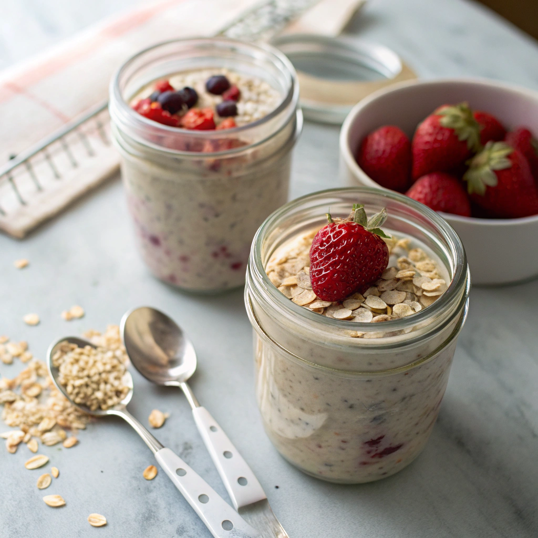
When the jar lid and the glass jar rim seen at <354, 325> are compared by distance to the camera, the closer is the glass jar rim.
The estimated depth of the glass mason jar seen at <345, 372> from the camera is 318 mm.
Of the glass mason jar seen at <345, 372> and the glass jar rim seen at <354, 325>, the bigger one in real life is the glass mason jar.
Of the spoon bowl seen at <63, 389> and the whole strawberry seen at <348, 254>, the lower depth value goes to the whole strawberry.
